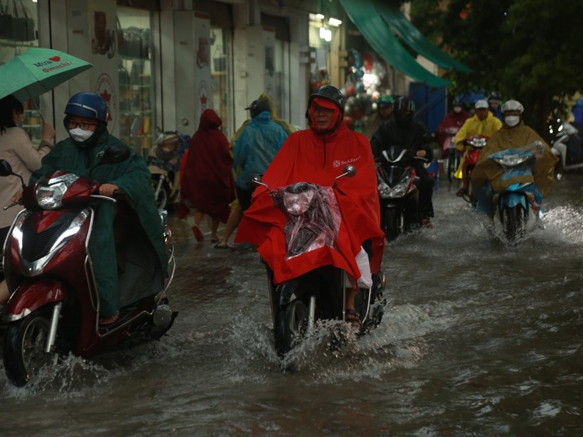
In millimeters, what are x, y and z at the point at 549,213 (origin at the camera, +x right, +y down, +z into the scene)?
(3797, -69, 16398)

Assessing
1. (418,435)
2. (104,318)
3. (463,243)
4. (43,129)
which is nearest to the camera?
(418,435)

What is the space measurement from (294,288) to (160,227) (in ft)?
3.07

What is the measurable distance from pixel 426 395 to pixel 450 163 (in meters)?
17.8

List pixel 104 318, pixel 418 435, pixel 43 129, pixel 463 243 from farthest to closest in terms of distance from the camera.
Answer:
pixel 463 243
pixel 43 129
pixel 104 318
pixel 418 435

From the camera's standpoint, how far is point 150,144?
63.6 ft

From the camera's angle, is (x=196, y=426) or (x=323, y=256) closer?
(x=196, y=426)

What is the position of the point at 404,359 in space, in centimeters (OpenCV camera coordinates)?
(69, 86, 680)

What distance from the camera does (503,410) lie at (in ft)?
18.3

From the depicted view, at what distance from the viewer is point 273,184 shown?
6946 mm

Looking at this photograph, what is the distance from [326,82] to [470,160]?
1090 centimetres

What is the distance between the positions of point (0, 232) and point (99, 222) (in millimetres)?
1473

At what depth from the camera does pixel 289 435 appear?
5.16 metres

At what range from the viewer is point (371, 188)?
683 centimetres

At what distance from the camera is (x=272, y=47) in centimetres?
2451

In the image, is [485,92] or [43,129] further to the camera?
[485,92]

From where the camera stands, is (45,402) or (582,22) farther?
(582,22)

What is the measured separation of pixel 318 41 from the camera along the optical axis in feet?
94.0

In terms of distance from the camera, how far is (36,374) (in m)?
6.02

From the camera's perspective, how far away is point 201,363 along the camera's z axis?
6.81 metres

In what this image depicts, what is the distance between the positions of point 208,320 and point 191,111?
12.1m

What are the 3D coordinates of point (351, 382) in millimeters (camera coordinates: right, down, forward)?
(335, 911, 6171)

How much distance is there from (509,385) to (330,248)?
1255 millimetres
